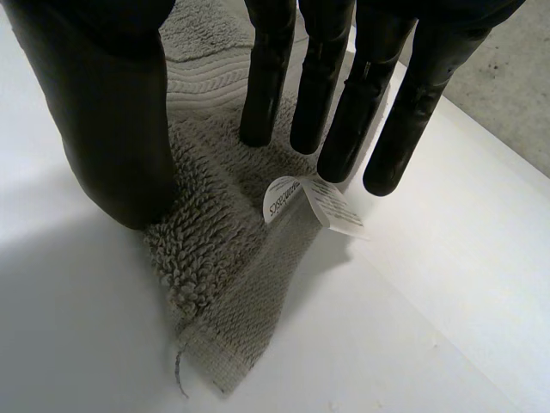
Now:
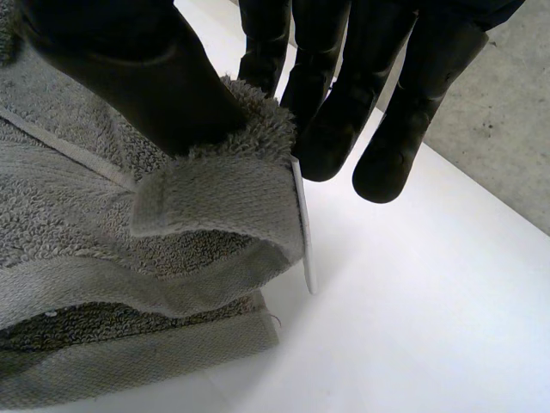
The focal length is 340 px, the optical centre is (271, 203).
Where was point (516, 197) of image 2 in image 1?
[515, 137]
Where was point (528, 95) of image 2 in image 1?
[534, 34]
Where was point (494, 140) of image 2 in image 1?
[498, 81]
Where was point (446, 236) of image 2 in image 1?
[456, 147]
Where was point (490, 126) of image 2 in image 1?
[495, 67]
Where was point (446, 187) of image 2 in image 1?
[452, 118]
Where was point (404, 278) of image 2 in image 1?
[423, 160]
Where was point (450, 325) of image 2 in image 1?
[465, 197]
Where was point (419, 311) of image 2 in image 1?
[439, 183]
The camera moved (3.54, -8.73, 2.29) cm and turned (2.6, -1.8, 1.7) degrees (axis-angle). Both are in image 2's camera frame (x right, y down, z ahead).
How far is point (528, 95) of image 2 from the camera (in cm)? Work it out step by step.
In image 1: (534, 34)
Lens distortion: small
With the camera's turn undone = (534, 34) rotated by (-2.6, 1.8, -1.7) degrees = (540, 41)
Parallax in y = 41 - 95 = -54 px
Pixels from centre = 41 - 203 = -162 px
Depth = (focal length × move down - pixels from centre × move ahead) / parallax = (340 × (-8.73) - (-162) × 2.29) / (-54) = (-2968.2 - (-370.98)) / (-54) = -2597.22 / (-54) = 48.1 cm
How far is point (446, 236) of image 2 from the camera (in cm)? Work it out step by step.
In image 1: (456, 147)
Lens distortion: small
With the camera's turn undone = (456, 147) rotated by (-2.6, 1.8, -1.7) degrees = (467, 156)
Parallax in y = 156 - 236 = -80 px
Pixels from centre = 156 - 203 = -47 px
Depth = (focal length × move down - pixels from centre × move ahead) / parallax = (340 × (-8.73) - (-47) × 2.29) / (-80) = (-2968.2 - (-107.63)) / (-80) = -2860.57 / (-80) = 35.8 cm
